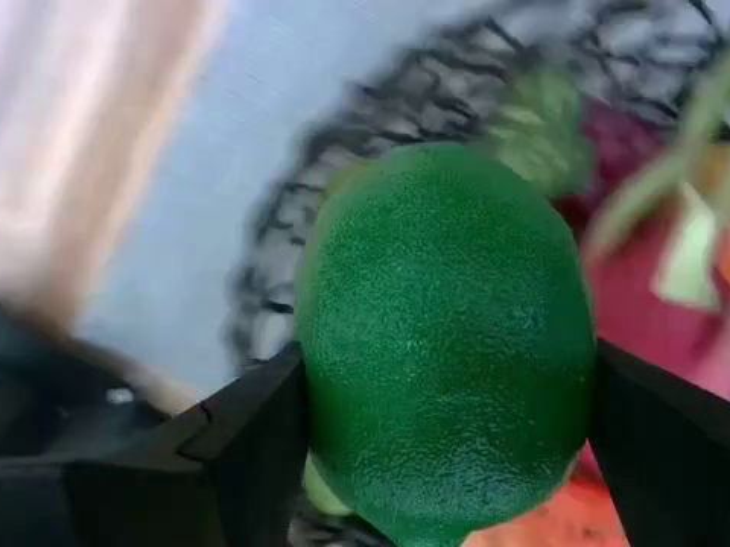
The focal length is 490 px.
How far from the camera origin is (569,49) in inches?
10.28

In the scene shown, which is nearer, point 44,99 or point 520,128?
point 520,128

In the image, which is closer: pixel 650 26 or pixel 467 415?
pixel 467 415

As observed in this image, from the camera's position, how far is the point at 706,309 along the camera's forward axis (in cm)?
15.6

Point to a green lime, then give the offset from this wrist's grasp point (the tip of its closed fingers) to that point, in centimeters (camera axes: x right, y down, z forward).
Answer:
[440,325], offset (-0.4, -1.1, -2.5)

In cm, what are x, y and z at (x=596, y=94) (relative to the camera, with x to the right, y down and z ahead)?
(12.9, -10.0, 26.6)

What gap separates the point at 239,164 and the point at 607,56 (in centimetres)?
21.4

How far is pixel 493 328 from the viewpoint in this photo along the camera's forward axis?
83mm

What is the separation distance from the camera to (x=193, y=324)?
321 millimetres

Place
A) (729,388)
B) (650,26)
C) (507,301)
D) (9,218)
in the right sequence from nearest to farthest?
(507,301), (729,388), (650,26), (9,218)

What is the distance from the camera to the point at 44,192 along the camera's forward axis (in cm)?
30.2

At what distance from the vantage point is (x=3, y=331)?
309mm

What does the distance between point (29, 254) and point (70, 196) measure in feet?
0.158

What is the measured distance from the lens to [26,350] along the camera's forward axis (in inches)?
12.30

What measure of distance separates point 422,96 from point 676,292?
0.564 feet

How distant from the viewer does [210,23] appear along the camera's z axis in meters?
0.270

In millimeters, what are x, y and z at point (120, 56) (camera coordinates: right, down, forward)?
(-133, -119, 278)

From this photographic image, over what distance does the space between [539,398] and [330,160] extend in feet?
0.742
